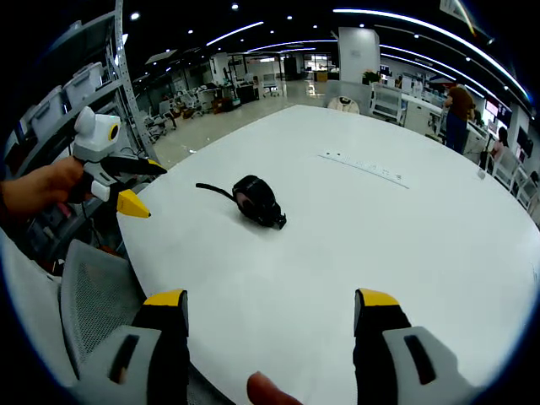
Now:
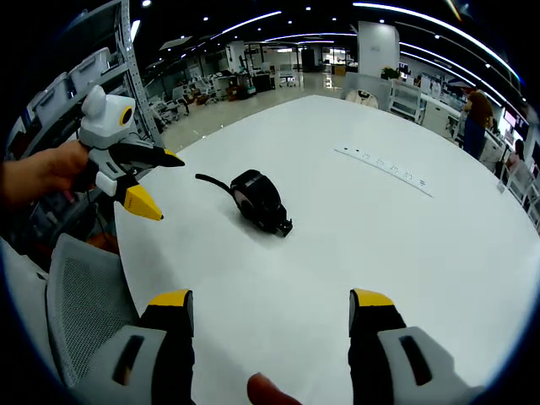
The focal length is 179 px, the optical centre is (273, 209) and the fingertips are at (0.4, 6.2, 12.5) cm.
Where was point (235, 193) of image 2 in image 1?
[237, 195]
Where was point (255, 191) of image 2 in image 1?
[254, 192]
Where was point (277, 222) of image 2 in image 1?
[273, 217]
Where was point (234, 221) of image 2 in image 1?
[236, 220]
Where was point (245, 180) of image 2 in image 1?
[246, 183]
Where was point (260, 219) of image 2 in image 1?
[259, 215]
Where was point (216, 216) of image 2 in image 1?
[218, 217]
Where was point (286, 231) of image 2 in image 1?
[281, 224]
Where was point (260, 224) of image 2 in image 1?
[259, 219]
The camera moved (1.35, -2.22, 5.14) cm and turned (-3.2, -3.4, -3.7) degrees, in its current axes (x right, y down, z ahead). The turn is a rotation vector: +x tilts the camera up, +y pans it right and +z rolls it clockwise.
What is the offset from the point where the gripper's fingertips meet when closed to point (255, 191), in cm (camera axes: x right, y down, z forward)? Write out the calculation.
In image 1: (254, 192)
Lens distortion: small
With the camera's turn undone = (254, 192) rotated by (3.2, 3.4, 3.7) degrees = (266, 181)
Shift in x = 266 - 255 = 11 px
Pixels from centre = 266 - 273 = -7 px
Depth = (focal length * move right - pixels from centre * move ahead) / shift = (179 * 1.35 - (-7) * 5.14) / 11 = (241.65 - (-35.98)) / 11 = 277.63 / 11 = 25.2 cm
Right of the camera = (x - centre x) * depth / focal length = (255 - 273) * 25.2 / 179 = -2.5 cm
Down from the camera = (y - centre y) * depth / focal length = (191 - 209) * 25.2 / 179 = -2.5 cm
From the fingertips = (right, down, depth) - fingertips = (-2.5, -2.5, 25.2) - (0.4, 6.2, 12.5) = (-2.9, -8.7, 12.7) cm
Between the fingers? no
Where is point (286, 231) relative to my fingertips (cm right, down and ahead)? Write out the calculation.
In image 1: (281, 224)
Lens distortion: small
With the camera's turn undone = (281, 224) rotated by (3.2, 3.4, 3.7) degrees = (291, 215)
Shift in y = 215 - 231 = -16 px
Pixels from centre = 215 - 209 = 6 px
Depth = (focal length * move down - pixels from centre * move ahead) / shift = (179 * (-2.22) - 6 * 5.14) / (-16) = (-397.38 - 30.84) / (-16) = -428.22 / (-16) = 26.8 cm
Right of the camera = (x - centre x) * depth / focal length = (286 - 273) * 26.8 / 179 = 1.9 cm
Down from the camera = (y - centre y) * depth / focal length = (231 - 209) * 26.8 / 179 = 3.3 cm
From the fingertips = (right, down, depth) - fingertips = (1.9, 3.3, 26.8) - (0.4, 6.2, 12.5) = (1.5, -2.9, 14.3) cm
Between the fingers? no
